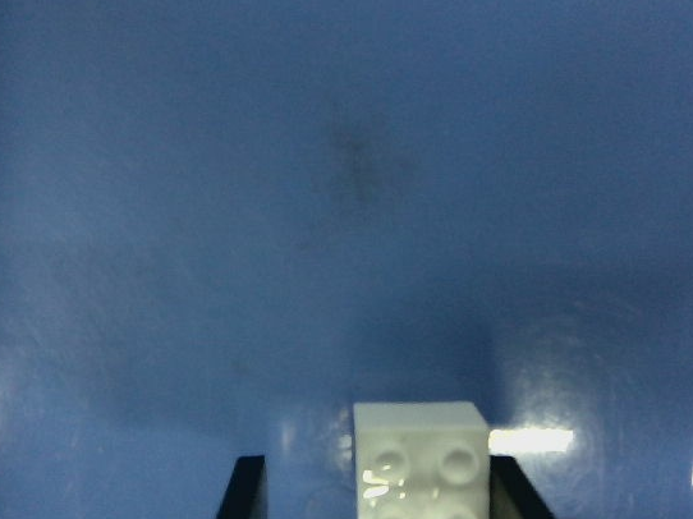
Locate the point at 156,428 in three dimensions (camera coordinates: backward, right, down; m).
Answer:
(-0.167, -0.054, 0.048)

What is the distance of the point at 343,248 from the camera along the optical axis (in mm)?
162

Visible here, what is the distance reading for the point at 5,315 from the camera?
0.534ft

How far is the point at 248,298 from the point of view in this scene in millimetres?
163

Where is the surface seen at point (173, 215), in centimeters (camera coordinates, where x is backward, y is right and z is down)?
(-16.1, -4.7, -1.2)

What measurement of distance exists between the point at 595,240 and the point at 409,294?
0.171 feet

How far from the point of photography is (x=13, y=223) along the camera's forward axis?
160 mm

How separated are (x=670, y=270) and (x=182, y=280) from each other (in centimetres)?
13.4

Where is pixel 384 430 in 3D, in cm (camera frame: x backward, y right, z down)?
(-14.7, 0.9, 4.2)

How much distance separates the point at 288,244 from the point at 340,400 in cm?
4.6

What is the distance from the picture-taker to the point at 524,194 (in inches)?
6.35

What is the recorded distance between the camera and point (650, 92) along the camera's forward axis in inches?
6.26

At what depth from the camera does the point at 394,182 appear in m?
0.16

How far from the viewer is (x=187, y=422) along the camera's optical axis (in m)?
0.17

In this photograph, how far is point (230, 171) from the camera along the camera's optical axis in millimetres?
160

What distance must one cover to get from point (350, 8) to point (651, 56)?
8.0 centimetres

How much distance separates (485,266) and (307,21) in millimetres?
81

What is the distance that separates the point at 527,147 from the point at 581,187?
0.02 meters
